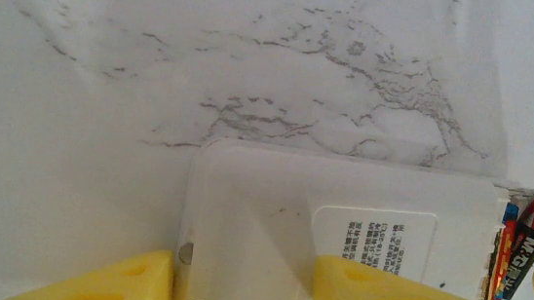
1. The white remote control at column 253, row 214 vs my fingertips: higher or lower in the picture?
higher
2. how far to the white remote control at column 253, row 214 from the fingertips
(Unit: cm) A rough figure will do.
approx. 2 cm
